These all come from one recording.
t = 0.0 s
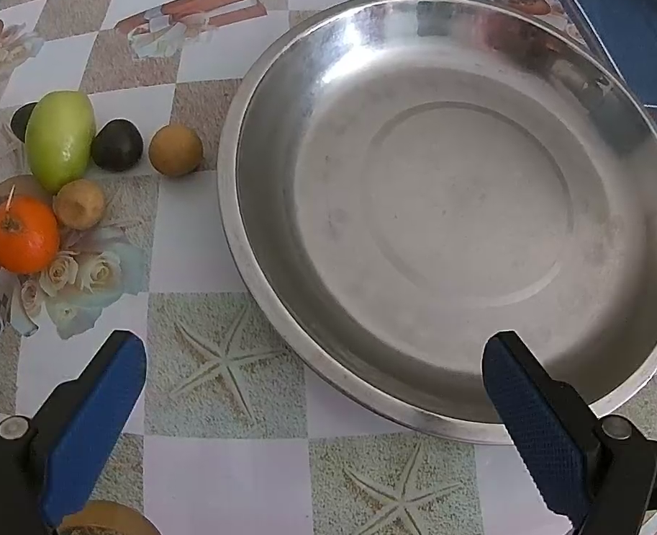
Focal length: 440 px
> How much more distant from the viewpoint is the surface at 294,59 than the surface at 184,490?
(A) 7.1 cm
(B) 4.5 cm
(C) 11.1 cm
(B)
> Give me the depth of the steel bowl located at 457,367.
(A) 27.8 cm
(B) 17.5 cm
(B)
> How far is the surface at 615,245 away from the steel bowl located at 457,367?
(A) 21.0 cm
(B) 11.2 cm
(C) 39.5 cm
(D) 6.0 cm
(B)
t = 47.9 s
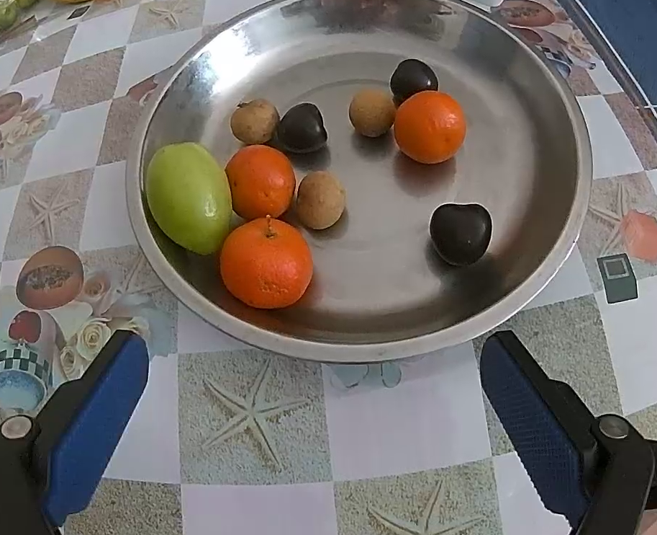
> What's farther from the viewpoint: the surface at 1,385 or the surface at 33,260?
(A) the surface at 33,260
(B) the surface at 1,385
(A)
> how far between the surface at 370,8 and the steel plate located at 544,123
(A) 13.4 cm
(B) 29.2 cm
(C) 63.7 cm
(A)
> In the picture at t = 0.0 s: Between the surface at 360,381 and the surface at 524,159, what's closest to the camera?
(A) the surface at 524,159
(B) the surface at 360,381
(B)
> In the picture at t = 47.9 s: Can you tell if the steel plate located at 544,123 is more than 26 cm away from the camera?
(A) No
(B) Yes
(A)
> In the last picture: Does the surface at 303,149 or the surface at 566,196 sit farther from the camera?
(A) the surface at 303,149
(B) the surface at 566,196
(A)
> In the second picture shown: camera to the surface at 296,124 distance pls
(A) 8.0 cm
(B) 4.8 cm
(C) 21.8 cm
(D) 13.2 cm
(C)
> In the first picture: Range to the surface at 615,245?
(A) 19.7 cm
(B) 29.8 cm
(A)
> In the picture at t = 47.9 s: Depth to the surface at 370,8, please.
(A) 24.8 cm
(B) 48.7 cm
(A)
